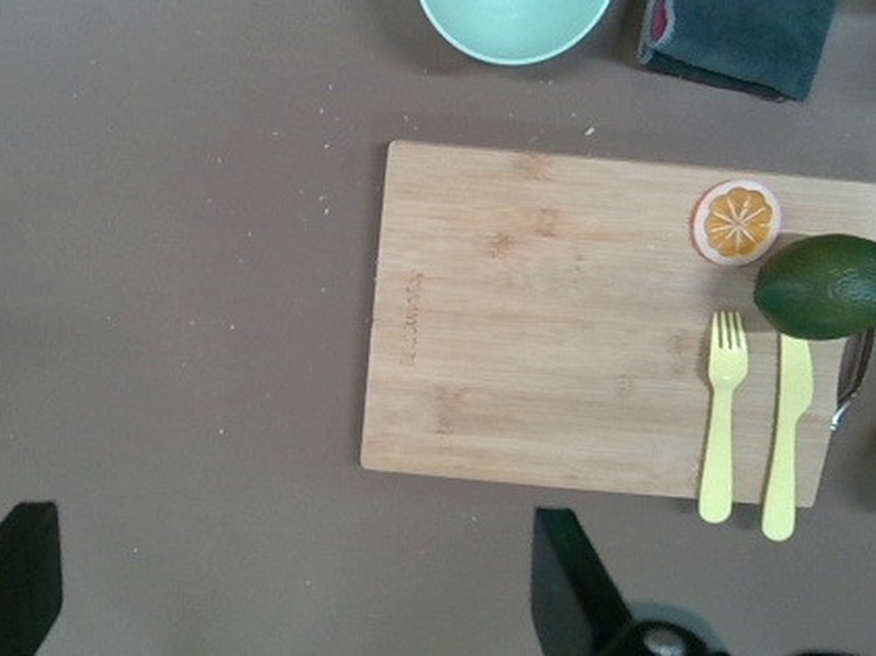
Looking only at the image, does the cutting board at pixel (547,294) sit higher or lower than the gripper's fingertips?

In the image, the cutting board at pixel (547,294) appears higher than the gripper's fingertips.

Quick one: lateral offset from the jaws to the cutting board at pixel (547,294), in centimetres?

Maybe 14.3 centimetres to the right.

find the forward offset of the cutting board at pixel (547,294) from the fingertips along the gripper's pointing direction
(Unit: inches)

It's 14.8 inches.

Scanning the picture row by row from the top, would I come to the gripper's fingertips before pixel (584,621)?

Yes.

